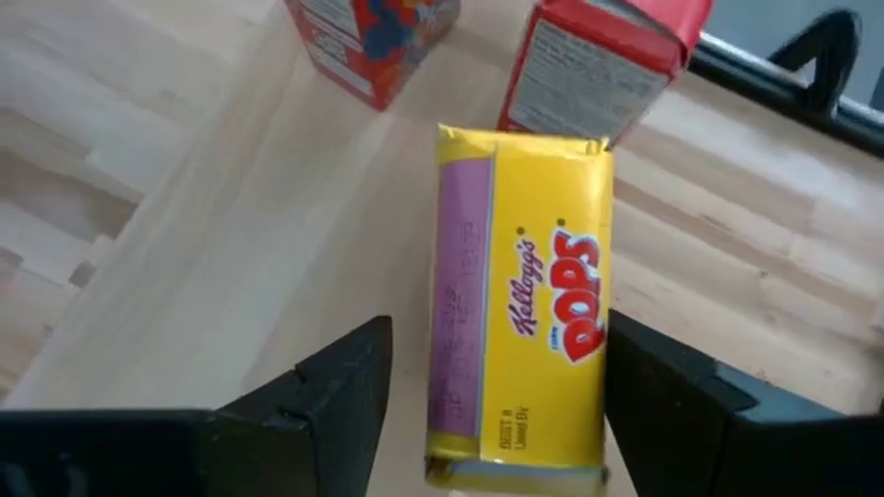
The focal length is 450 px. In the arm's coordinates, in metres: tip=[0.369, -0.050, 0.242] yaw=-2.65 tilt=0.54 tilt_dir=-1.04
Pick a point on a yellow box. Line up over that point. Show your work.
Yellow box: pixel (522, 304)
Going straight down, the gripper lands at: (496, 325)
Error right in the picture ≈ 0.003 m
Error up in the picture ≈ 0.003 m
Picture right, in the arm's axes = (cos(yaw), sin(yaw)) = (cos(-2.65), sin(-2.65)) = (-0.882, -0.472)
Picture up, in the arm's axes = (-sin(yaw), cos(yaw)) = (0.472, -0.882)
Move = error right × picture right + error up × picture up = 0.003 × (-0.882, -0.472) + 0.003 × (0.472, -0.882) = (-0.001, -0.004) m
Goal = tip + move = (0.369, -0.050) + (-0.001, -0.004) = (0.368, -0.054) m
Distance to move = √((-0.001)² + (-0.004)²) = 0.004 m
Lined up before moving (within 0.02 m)? 0.004 < 0.02, so yes
